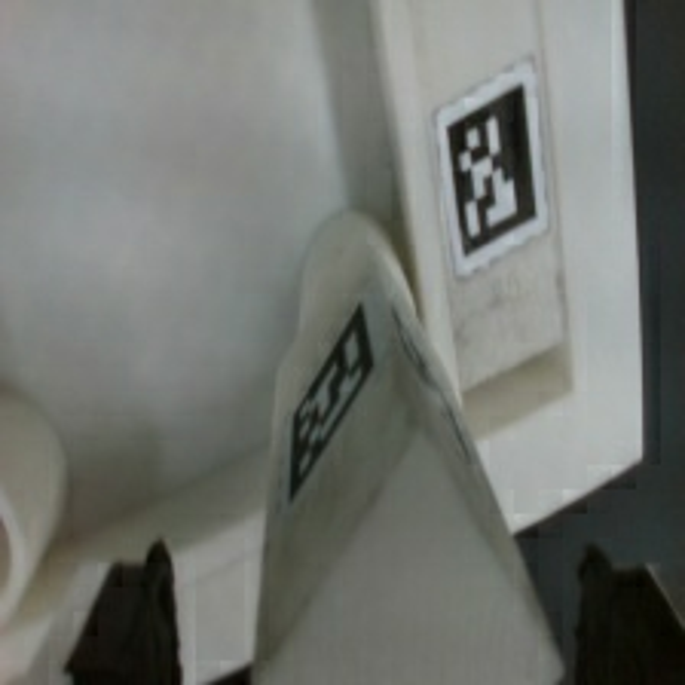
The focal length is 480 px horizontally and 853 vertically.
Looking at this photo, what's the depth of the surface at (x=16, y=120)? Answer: Roughly 5.4 inches from the viewpoint.
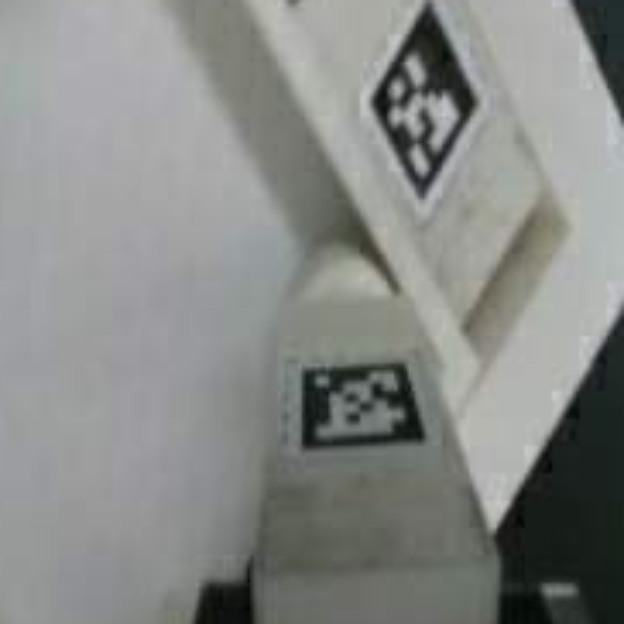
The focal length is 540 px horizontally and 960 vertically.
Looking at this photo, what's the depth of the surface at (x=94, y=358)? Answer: Roughly 6.3 inches from the viewpoint.
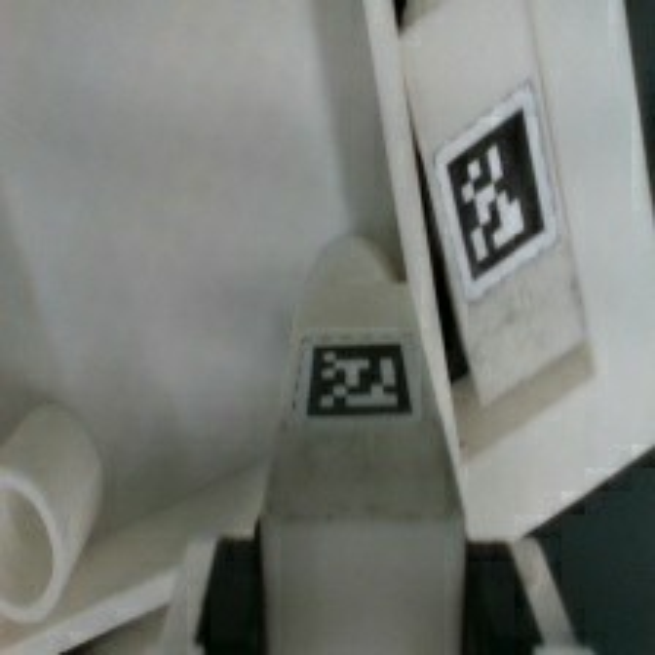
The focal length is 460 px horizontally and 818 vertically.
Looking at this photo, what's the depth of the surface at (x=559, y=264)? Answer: Roughly 4.9 inches from the viewpoint.
